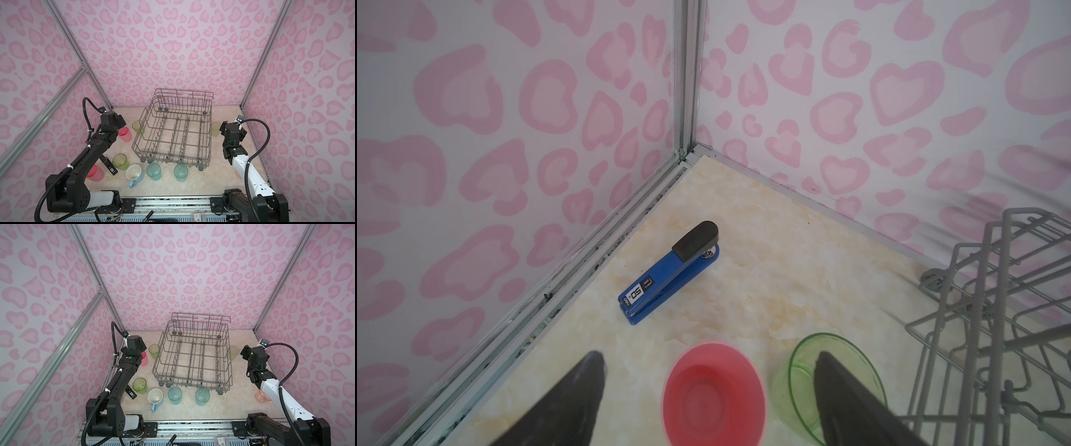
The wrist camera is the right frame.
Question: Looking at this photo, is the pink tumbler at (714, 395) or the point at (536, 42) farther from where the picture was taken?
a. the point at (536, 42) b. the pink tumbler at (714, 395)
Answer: b

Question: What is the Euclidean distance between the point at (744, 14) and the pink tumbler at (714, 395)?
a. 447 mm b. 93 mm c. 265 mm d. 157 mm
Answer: a

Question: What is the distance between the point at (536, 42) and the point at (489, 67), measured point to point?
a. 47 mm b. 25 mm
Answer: a

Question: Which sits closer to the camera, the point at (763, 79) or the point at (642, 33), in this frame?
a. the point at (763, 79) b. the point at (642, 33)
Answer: b

